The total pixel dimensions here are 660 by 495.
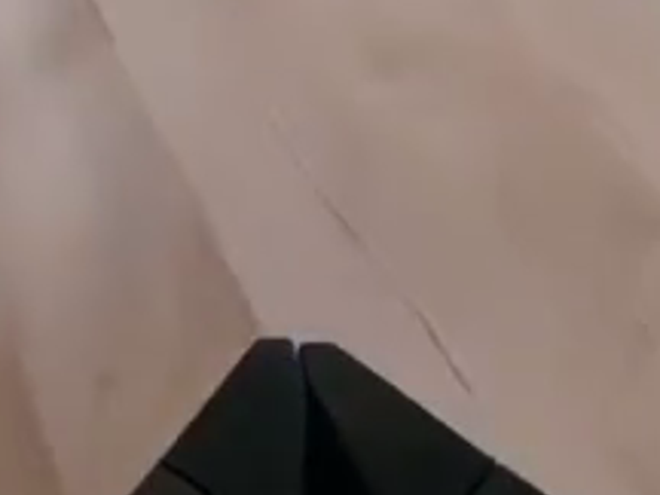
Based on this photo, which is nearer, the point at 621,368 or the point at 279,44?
the point at 621,368

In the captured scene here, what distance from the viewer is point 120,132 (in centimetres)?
22.7

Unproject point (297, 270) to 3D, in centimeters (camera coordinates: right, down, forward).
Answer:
(-0.7, 0.5, 20.5)

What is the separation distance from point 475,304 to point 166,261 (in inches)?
2.49

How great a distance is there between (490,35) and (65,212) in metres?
0.117

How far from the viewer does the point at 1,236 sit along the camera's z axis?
20.6 centimetres

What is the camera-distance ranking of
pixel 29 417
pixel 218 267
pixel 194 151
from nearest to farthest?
pixel 29 417
pixel 218 267
pixel 194 151

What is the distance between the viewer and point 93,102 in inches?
9.15

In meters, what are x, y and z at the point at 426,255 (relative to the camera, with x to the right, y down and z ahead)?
(0.019, 0.001, 0.210)

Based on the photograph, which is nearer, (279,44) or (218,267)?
(218,267)

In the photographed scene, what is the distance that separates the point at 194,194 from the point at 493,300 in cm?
6.8

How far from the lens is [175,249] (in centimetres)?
20.7

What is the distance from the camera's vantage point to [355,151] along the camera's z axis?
22.8cm

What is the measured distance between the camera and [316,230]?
21.2cm

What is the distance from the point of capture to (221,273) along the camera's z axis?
0.203 m

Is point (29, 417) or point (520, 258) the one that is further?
point (520, 258)

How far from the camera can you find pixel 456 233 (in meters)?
0.214

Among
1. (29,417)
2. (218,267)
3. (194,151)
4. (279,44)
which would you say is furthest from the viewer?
(279,44)

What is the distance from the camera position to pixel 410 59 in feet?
0.815

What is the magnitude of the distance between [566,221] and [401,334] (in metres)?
0.048

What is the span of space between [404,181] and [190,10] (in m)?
0.078

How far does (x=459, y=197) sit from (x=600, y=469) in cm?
6.6

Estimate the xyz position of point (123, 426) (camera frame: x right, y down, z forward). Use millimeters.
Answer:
(-38, 33, 180)
